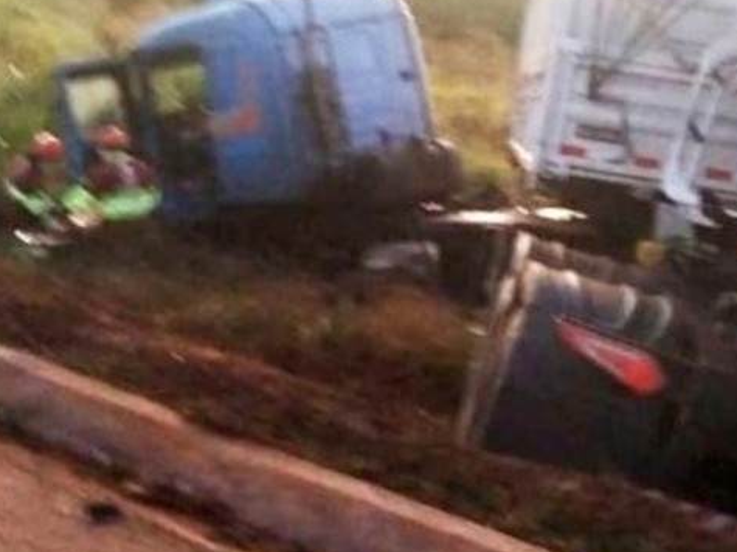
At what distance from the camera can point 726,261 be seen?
29.4 ft

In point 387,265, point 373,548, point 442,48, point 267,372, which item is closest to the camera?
point 373,548

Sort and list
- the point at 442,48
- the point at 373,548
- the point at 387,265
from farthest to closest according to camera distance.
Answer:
the point at 442,48, the point at 387,265, the point at 373,548

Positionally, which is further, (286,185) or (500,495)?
(286,185)

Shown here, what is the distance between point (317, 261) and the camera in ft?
44.4

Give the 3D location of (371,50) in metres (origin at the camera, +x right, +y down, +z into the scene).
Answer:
(0.02, -1.40, 14.25)

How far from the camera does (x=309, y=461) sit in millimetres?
7644

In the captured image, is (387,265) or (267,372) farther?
(387,265)

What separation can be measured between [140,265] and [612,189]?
2.69 metres

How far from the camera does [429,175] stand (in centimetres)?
1395

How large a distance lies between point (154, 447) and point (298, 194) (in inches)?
244

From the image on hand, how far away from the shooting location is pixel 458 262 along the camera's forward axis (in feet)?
42.5

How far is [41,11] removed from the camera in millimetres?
22121

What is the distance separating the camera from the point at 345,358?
1016 centimetres

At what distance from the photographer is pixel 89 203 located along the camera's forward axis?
45.1 ft

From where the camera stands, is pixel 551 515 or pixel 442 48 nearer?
pixel 551 515

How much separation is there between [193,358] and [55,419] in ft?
4.34

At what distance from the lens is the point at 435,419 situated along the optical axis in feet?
30.0

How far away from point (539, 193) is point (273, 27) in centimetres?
231

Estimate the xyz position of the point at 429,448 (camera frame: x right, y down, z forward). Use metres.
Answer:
(0.21, 0.60, 8.02)

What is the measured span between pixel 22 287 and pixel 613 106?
10.3 ft

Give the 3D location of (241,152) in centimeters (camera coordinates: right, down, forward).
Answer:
(-77, -75, 1397)

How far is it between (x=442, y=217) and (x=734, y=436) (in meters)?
5.88
